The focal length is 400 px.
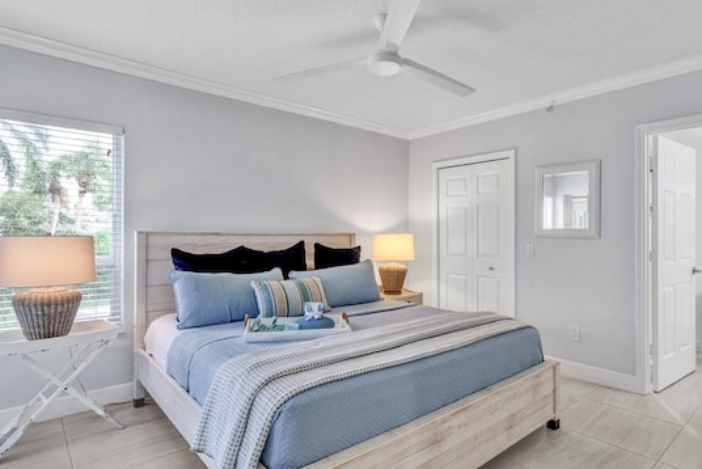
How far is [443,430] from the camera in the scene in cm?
174

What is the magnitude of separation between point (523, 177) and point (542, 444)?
2347 mm

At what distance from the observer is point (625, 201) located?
3110mm

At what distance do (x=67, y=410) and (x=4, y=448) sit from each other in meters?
0.54

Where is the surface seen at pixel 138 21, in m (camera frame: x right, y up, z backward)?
(-1.22, 1.22, -2.39)

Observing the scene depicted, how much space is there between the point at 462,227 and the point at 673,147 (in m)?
1.90

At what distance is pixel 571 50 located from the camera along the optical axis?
8.76ft

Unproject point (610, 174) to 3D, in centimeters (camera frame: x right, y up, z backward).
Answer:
(208, 47, -319)

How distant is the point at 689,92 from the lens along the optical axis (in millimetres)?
2812

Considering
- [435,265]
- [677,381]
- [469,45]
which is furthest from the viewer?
[435,265]

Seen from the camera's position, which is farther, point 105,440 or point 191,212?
point 191,212

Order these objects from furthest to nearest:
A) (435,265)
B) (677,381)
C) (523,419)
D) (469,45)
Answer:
(435,265) → (677,381) → (469,45) → (523,419)

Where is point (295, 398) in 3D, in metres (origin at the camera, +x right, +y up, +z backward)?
(-0.20, -0.59, -1.43)

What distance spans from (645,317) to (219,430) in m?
3.09

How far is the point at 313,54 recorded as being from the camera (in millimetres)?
2776

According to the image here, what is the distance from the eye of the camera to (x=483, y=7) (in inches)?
85.9

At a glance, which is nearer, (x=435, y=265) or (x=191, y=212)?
(x=191, y=212)

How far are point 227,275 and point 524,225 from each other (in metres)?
2.69

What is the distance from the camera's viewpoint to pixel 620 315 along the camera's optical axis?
3.11m

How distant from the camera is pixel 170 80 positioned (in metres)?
3.15

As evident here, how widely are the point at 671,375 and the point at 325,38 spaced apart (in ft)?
12.0

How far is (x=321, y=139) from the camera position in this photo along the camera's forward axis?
13.3ft
